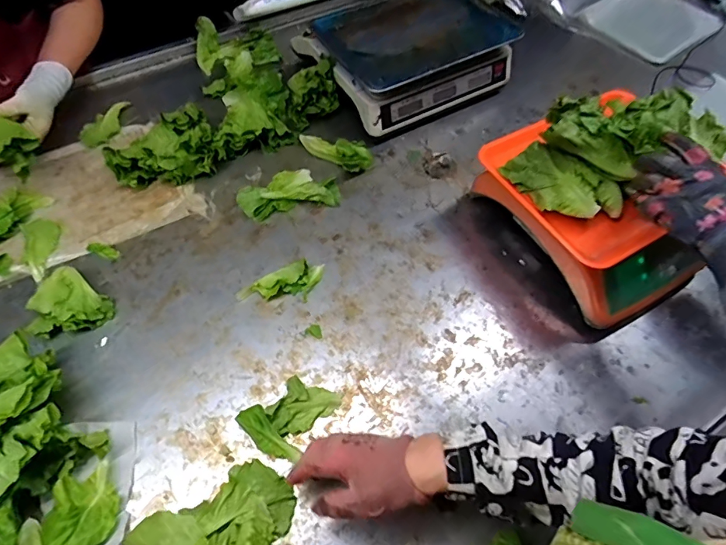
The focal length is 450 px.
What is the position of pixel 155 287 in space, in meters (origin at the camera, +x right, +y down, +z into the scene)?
(-0.302, 0.023, 0.647)

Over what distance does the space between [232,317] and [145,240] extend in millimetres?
206

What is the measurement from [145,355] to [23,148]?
1.205 ft

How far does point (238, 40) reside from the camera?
0.95m

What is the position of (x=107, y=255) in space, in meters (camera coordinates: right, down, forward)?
(-0.387, -0.025, 0.676)

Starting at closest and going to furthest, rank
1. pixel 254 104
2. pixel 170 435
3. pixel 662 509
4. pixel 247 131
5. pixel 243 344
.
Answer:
1. pixel 662 509
2. pixel 170 435
3. pixel 243 344
4. pixel 247 131
5. pixel 254 104

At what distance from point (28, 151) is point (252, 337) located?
0.44m

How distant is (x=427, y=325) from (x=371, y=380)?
0.11 meters

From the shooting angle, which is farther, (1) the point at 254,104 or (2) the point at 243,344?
(1) the point at 254,104

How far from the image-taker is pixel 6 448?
0.46 metres

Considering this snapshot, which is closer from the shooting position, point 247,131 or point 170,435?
point 170,435

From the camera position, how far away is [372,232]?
0.71 m

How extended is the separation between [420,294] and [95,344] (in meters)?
0.45

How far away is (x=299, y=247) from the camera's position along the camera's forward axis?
0.69 metres

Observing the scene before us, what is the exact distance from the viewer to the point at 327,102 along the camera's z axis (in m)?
0.82

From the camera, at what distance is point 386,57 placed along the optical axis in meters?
0.80

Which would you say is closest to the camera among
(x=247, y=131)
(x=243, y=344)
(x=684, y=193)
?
(x=684, y=193)

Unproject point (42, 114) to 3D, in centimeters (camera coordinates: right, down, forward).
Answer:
(-52.3, -25.7, 73.0)

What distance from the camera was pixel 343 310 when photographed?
0.64 meters

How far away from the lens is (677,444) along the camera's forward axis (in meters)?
0.36

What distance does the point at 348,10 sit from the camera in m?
0.87

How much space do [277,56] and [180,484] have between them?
834 millimetres

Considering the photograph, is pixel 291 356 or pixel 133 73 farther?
pixel 133 73
